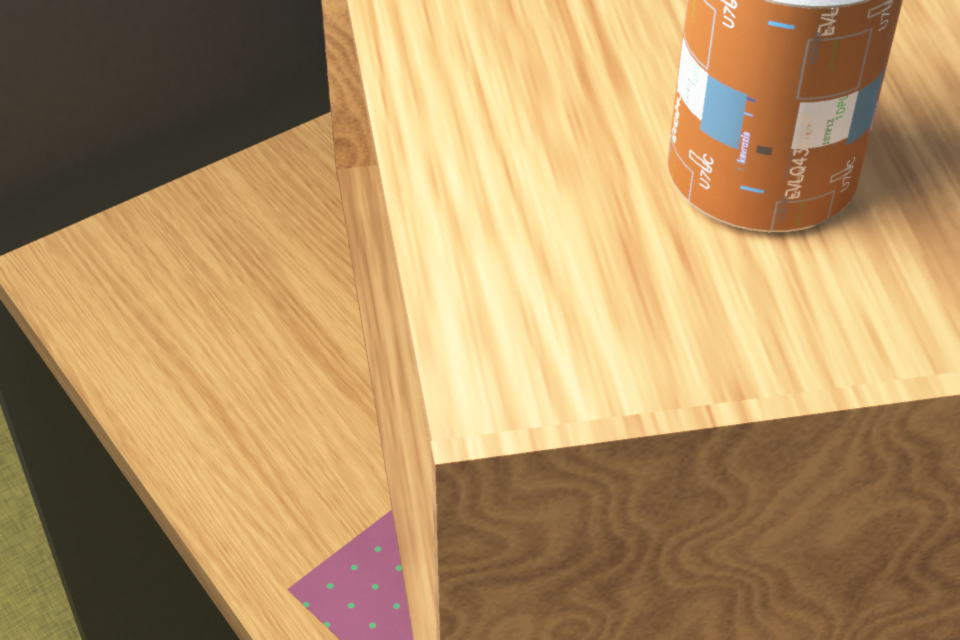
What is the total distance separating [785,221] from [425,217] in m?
0.135

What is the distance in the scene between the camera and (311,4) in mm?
1064

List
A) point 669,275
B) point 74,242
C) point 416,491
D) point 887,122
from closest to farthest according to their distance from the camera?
point 669,275, point 887,122, point 416,491, point 74,242

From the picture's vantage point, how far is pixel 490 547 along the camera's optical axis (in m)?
0.550

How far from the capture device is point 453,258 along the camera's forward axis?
57.6 centimetres

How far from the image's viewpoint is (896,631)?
2.116 feet

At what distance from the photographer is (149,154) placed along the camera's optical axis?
105.9 centimetres

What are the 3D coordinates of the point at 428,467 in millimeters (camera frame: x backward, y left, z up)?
(-861, 29, -82)

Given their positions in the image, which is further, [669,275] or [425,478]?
[425,478]

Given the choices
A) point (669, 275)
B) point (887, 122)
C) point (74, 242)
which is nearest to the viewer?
point (669, 275)

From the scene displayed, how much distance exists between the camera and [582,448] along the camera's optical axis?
517 mm

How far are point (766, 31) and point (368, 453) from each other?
432 millimetres

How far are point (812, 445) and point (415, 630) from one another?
0.314 meters

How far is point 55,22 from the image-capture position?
3.113ft

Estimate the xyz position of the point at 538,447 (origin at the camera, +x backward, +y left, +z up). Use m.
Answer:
(-0.514, -0.019, -0.042)

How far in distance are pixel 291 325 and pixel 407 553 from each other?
0.190 metres

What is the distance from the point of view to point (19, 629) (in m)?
1.714

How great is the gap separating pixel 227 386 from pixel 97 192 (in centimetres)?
21.8

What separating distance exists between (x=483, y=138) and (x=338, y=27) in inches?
13.90

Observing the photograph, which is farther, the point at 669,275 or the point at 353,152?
the point at 353,152

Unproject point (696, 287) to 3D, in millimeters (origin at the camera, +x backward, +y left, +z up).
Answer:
(-566, -79, 12)

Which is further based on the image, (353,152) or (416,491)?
(353,152)

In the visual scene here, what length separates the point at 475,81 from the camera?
2.123ft
